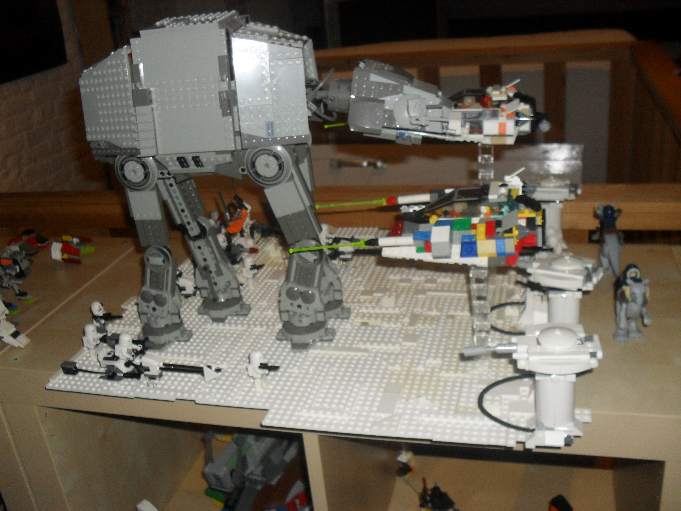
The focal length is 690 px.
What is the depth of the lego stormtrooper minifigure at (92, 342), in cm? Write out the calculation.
Opposite edges: (88, 323), (97, 361)
Actual size ≈ 4.3 cm
Apparent size = sqrt((97 - 88)^2 + (361 - 323)^2) = 39 px
Distance = focal length * actual size / apparent size = 690 * 4.3 / 39 = 76.1 cm
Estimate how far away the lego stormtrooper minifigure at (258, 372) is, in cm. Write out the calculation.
Opposite edges: (249, 354), (262, 390)
Actual size ≈ 3.7 cm
Apparent size = sqrt((262 - 249)^2 + (390 - 354)^2) = 38 px
Distance = focal length * actual size / apparent size = 690 * 3.7 / 38 = 67.2 cm
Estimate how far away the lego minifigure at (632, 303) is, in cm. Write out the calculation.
Opposite edges: (631, 263), (628, 341)
Actual size ≈ 8.1 cm
Apparent size = sqrt((631 - 628)^2 + (341 - 263)^2) = 78 px
Distance = focal length * actual size / apparent size = 690 * 8.1 / 78 = 71.7 cm
